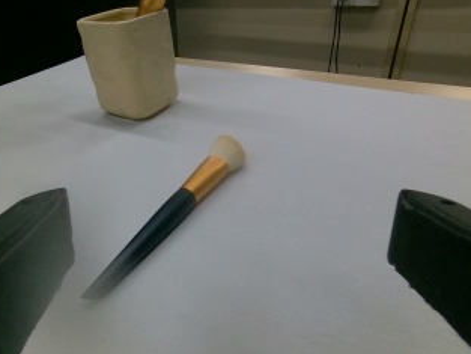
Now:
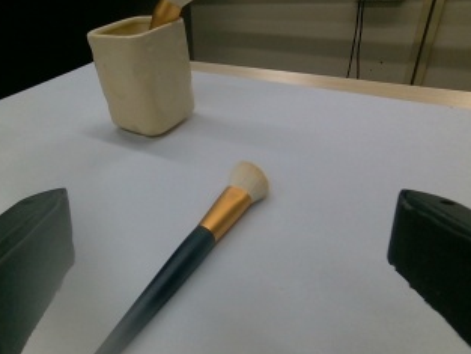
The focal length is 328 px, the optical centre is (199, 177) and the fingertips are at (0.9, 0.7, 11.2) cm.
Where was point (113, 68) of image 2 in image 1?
[101, 52]
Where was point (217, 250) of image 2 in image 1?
[198, 210]
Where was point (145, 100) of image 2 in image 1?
[131, 83]
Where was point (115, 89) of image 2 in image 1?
[102, 72]
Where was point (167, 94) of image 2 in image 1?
[152, 78]
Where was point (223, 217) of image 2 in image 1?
[204, 181]
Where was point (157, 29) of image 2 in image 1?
[143, 17]
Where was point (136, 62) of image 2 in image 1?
[123, 47]
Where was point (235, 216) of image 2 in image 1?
[215, 181]
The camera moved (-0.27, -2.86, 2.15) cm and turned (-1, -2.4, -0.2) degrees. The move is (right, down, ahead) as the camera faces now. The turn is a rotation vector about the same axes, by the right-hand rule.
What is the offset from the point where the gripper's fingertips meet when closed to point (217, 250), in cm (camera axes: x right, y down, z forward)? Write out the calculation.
In image 1: (198, 210)
Lens distortion: small
Without the rotation = (198, 210) rotated by (1, 2.4, 0.2) degrees = (212, 204)
Parallax in y = 204 - 250 = -46 px
Pixels from centre = 204 - 177 = 27 px
Depth = (focal length * move down - pixels from centre * move ahead) / parallax = (328 * (-2.86) - 27 * 2.15) / (-46) = (-938.08 - 58.05) / (-46) = -996.13 / (-46) = 21.7 cm
Right of the camera = (x - centre x) * depth / focal length = (217 - 199) * 21.7 / 328 = 1.2 cm
Down from the camera = (y - centre y) * depth / focal length = (250 - 177) * 21.7 / 328 = 4.8 cm
Offset = (right, down, depth) - fingertips = (1.2, 4.8, 21.7) - (0.9, 0.7, 11.2) = (0.3, 4.1, 10.5) cm
Between the fingers? no
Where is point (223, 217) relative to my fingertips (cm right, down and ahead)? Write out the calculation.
In image 1: (204, 181)
Lens distortion: small
Without the rotation = (204, 181) rotated by (1, 2.4, 0.2) degrees = (218, 175)
Parallax in y = 175 - 217 = -42 px
Pixels from centre = 175 - 177 = -2 px
Depth = (focal length * move down - pixels from centre * move ahead) / parallax = (328 * (-2.86) - (-2) * 2.15) / (-42) = (-938.08 - (-4.3)) / (-42) = -933.78 / (-42) = 22.2 cm
Right of the camera = (x - centre x) * depth / focal length = (223 - 199) * 22.2 / 328 = 1.6 cm
Down from the camera = (y - centre y) * depth / focal length = (217 - 177) * 22.2 / 328 = 2.7 cm
Offset = (right, down, depth) - fingertips = (1.6, 2.7, 22.2) - (0.9, 0.7, 11.2) = (0.7, 2.0, 11.0) cm
Between the fingers? no
